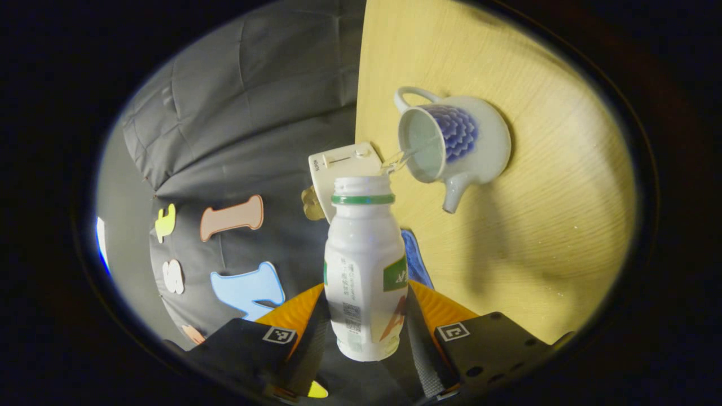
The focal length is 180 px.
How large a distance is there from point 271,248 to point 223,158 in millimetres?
475

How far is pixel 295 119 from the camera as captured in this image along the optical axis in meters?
0.526

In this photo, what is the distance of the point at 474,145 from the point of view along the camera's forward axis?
9.7 centimetres

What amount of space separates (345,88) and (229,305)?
964 millimetres

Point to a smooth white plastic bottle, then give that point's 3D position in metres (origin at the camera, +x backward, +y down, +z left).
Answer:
[365, 265], at (-0.091, 0.036, -0.003)

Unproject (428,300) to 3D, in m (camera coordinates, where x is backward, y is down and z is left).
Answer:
(-0.099, 0.071, -0.045)

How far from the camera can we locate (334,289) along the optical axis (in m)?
0.101

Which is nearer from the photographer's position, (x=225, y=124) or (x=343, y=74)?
(x=225, y=124)

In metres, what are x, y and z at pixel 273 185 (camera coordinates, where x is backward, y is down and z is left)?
(-0.588, -0.084, 0.312)

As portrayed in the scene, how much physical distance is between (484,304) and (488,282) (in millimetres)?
48

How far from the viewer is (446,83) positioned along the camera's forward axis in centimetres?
13.4

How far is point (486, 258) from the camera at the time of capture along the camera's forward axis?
0.544 feet

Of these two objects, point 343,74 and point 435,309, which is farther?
point 343,74

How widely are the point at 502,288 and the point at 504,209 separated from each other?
108mm

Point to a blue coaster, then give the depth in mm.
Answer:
(414, 262), 355 mm

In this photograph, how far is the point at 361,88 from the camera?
359 millimetres

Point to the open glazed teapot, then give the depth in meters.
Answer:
(451, 144), 0.096 meters

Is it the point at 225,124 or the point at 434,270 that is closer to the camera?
the point at 434,270

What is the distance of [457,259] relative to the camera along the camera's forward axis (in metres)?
0.228

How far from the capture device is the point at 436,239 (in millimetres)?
276
